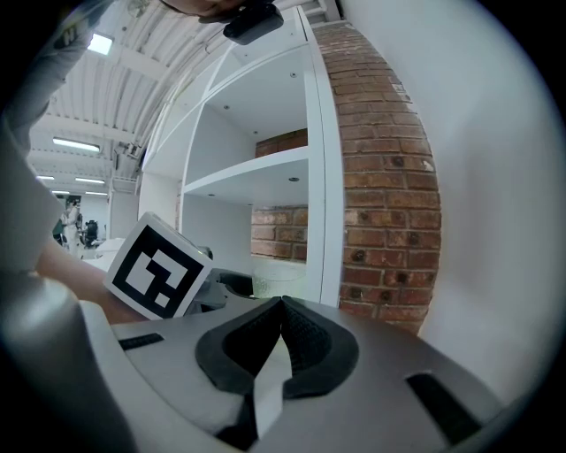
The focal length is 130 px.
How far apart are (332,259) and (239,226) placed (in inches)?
12.08

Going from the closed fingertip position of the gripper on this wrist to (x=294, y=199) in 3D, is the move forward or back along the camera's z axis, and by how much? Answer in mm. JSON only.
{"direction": "forward", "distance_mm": 183}

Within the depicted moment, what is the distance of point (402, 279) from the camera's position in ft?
0.96

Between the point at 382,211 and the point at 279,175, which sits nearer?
the point at 279,175

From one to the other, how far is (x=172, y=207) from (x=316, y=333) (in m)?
0.99

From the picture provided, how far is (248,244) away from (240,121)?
359 millimetres

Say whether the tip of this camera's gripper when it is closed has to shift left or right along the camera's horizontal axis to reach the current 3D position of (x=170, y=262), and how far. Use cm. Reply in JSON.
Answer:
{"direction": "left", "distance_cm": 6.2}

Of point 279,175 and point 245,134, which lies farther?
point 245,134

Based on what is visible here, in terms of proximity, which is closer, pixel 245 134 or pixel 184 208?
pixel 184 208

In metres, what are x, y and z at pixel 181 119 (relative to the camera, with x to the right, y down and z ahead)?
(-0.306, -0.322, 0.278)

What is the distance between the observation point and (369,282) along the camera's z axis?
1.095 ft

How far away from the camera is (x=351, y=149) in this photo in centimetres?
36.0

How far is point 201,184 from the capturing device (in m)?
0.19

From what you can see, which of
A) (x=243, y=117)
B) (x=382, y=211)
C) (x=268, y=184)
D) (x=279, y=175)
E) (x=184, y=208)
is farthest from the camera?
(x=382, y=211)

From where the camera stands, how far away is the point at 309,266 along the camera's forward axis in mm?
111

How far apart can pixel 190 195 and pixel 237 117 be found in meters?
0.24

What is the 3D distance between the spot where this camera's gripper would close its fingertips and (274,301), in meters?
0.01

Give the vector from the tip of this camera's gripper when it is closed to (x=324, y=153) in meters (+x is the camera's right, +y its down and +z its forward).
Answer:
(0.042, -0.119, 0.001)

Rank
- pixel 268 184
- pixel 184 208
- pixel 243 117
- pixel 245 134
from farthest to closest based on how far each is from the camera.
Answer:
1. pixel 245 134
2. pixel 243 117
3. pixel 184 208
4. pixel 268 184

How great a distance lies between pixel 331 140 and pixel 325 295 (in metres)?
0.14

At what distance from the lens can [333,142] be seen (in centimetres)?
10.4

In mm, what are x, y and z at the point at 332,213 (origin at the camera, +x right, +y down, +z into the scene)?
(39, -11, 105)

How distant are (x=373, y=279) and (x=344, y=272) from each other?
87 mm

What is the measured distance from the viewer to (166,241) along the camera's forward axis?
6.5 cm

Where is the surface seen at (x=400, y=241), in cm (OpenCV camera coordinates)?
(32.1, 4.0, 30.3)

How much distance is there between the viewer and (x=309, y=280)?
111 millimetres

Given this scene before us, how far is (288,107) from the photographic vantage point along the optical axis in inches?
10.36
